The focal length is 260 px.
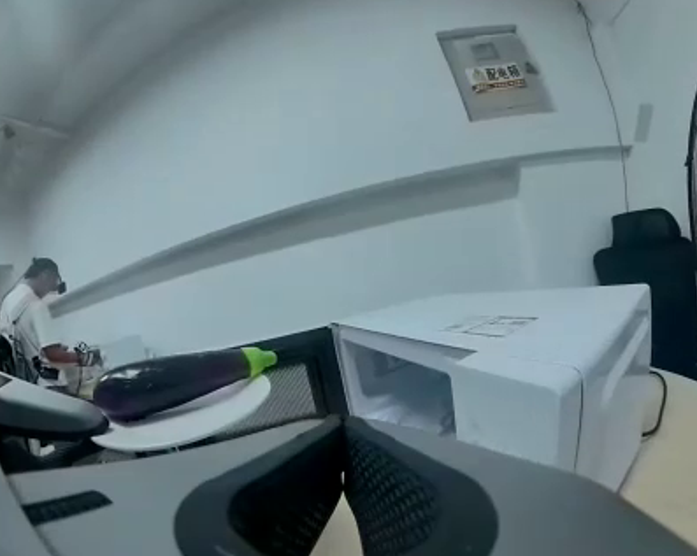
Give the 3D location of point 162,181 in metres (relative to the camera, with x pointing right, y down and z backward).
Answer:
(-1.146, -0.605, -1.388)

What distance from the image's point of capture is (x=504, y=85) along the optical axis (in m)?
1.034

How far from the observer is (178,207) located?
1367 millimetres

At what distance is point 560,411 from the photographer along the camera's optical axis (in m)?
0.109

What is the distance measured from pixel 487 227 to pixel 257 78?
1.466 metres

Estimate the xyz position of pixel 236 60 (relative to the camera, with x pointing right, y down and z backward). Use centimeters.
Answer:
(-66.4, -131.1, -126.0)

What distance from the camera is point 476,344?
8.15 inches

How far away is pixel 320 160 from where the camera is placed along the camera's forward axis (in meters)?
1.190

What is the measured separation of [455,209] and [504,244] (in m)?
0.297

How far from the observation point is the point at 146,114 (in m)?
1.405

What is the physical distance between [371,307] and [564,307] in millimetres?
1088

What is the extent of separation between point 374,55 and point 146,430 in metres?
1.605

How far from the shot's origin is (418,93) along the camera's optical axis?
1.093 m

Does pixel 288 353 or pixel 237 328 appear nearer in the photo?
pixel 288 353

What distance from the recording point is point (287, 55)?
120.4cm

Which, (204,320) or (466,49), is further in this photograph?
(204,320)

